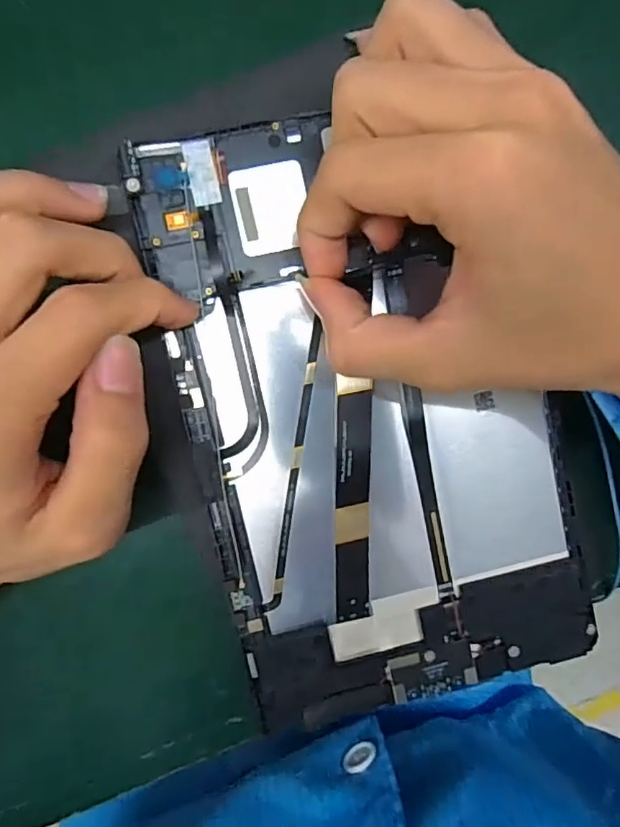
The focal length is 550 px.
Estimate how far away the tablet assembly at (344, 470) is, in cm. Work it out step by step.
Edge pixels: (289, 118), (446, 690)
Actual span ≈ 23.9 cm
Span in pixels = √((446 − 289)² + (690 − 118)²) = 593 px
Depth = focal length × actual span / span in pixels = 550 × 23.9 / 593 = 22.2 cm
